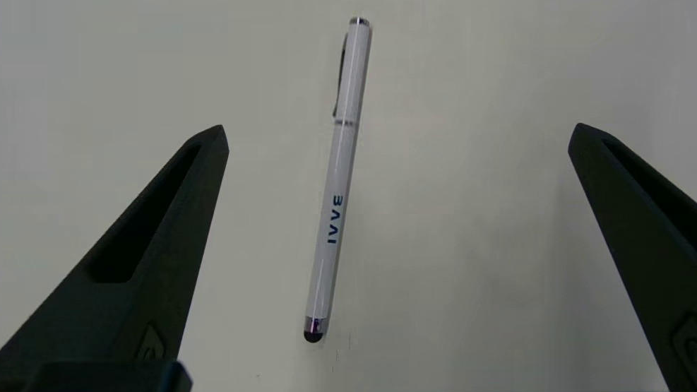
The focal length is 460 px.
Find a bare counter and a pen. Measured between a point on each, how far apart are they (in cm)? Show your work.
Bare counter: at (52, 3), depth ~ 24.5 cm
Pen: at (337, 180), depth ~ 19.8 cm
Gap across the image ~ 18.4 cm
Depth gap = 24.5 - 19.8 = 4.7 cm
Total distance = sqrt(gap across the image**2 + depth gap**2) = sqrt(18.4**2 + 4.7**2) = 19.0 cm
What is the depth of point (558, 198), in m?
0.18
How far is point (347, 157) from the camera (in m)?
0.20
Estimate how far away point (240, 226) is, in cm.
20.9
